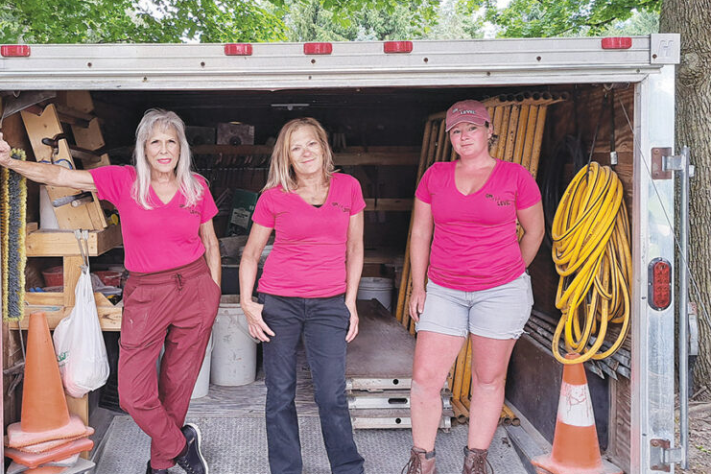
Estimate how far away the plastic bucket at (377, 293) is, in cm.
653.5
